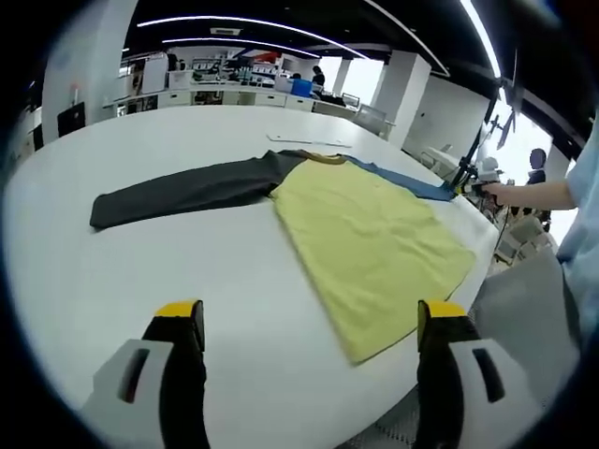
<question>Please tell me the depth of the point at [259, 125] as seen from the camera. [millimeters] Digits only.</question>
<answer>606</answer>
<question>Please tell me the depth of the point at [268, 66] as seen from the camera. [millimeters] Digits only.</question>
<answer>4789</answer>
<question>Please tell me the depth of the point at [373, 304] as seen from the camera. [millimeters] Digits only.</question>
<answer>189</answer>
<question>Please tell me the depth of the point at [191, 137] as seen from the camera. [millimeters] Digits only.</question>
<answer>421</answer>
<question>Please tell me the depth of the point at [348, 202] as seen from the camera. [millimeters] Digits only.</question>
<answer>335</answer>
